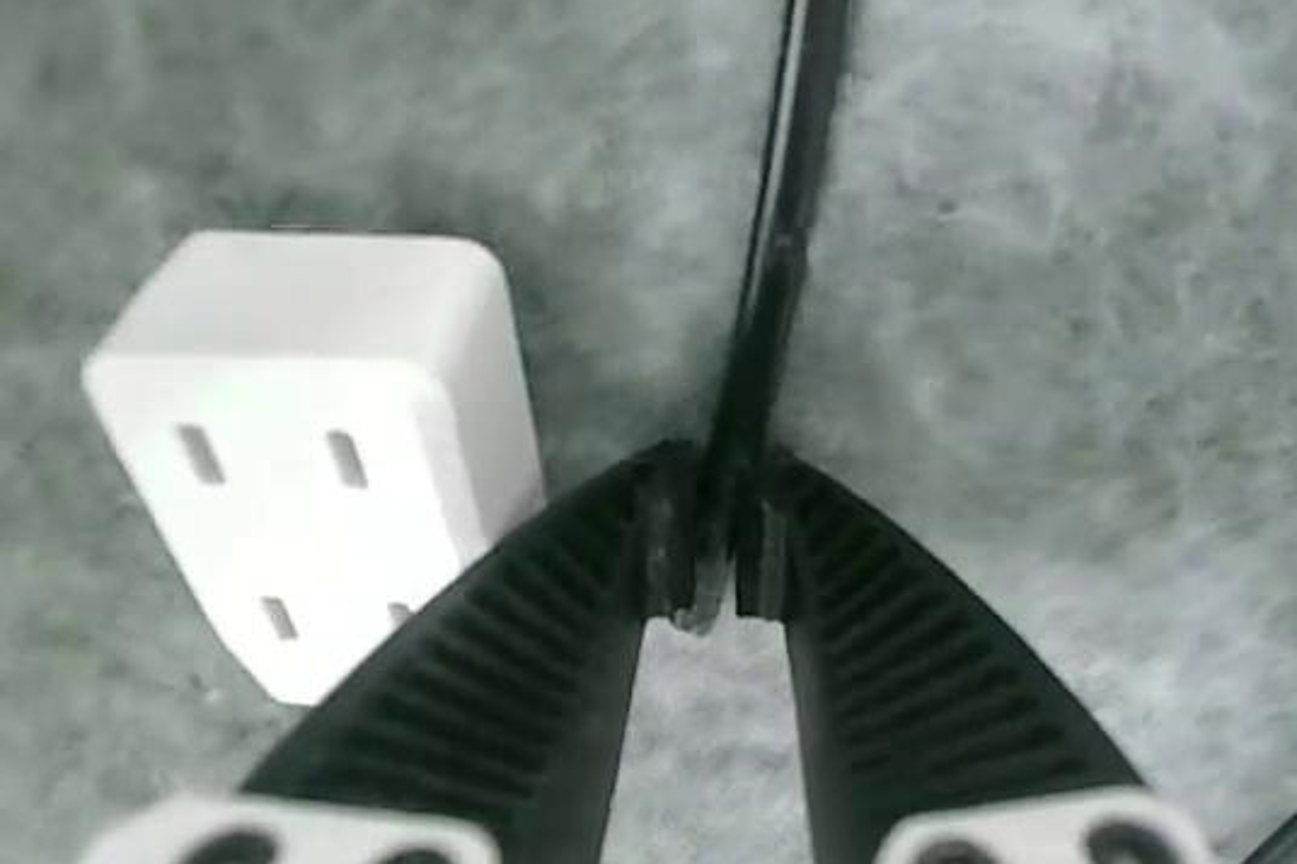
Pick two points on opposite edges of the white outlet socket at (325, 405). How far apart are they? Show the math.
Real size ≈ 4.4 cm
Endpoints: (167, 543), (494, 259)
Apparent size = √((494 − 167)² + (543 − 259)²) = 433 px
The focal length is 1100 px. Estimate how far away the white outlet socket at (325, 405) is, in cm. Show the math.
Depth = focal length × real size ÷ apparent size = 1100 × 4.4 ÷ 433 = 11.2 cm
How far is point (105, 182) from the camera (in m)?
0.11
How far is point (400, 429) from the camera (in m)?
0.10
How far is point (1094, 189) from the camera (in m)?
0.11
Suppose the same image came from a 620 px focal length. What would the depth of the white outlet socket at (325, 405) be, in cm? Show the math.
Depth = focal length × real size ÷ apparent size = 620 × 4.4 ÷ 433 = 6.3 cm
